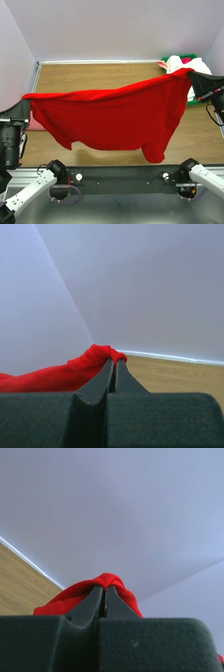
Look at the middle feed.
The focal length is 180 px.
Do you think the spot at pixel (165, 252) or the red cloth near (96, 357) is closer to the camera?
=> The red cloth near (96, 357)
How far does the camera sit from the spot at pixel (201, 395)? In centimeters, please.
=> 3.4 cm
which is nearer, the spot at pixel (191, 435) or the spot at pixel (94, 389)
=> The spot at pixel (191, 435)
The spot at pixel (127, 386) or the spot at pixel (138, 290), which one's closer?
=> The spot at pixel (127, 386)
Tell me the distance from the camera to the spot at pixel (192, 370). In centimeters, please.
=> 78.6 cm
